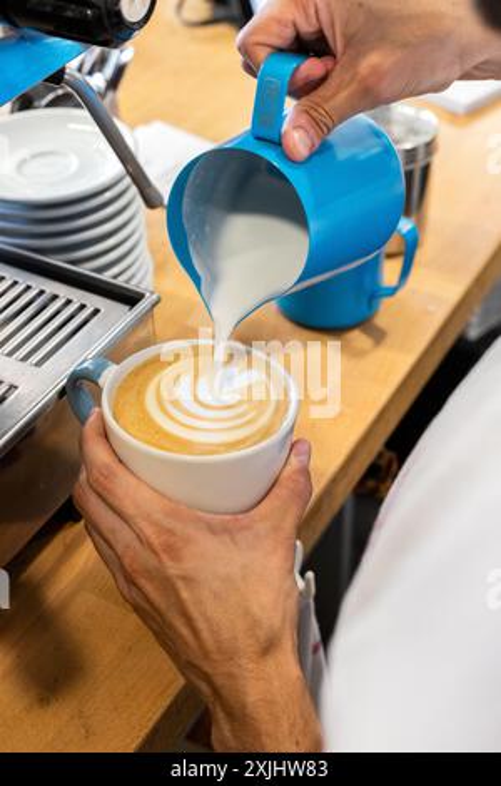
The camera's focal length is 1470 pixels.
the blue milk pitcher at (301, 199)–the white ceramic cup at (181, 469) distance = 16.1cm
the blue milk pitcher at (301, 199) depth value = 75.6cm
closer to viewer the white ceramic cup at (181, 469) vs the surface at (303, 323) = the white ceramic cup at (181, 469)
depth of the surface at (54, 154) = 93.1cm
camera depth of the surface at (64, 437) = 78.8cm
